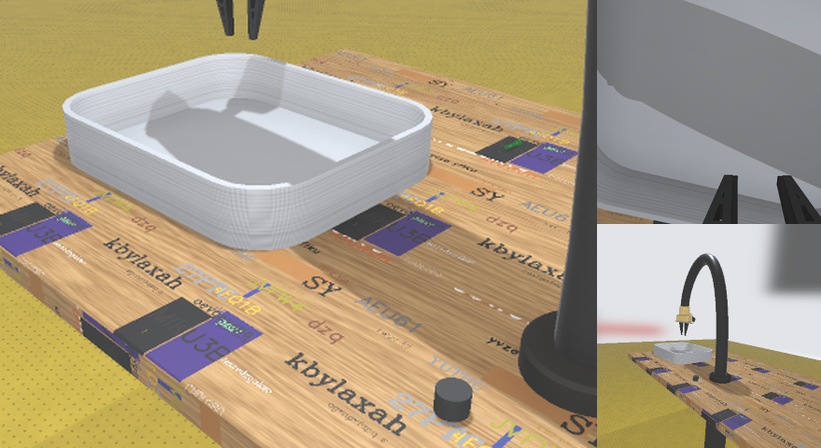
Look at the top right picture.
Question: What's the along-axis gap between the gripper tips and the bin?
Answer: 12.3 centimeters.

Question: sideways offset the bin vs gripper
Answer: 0.8 centimeters left.

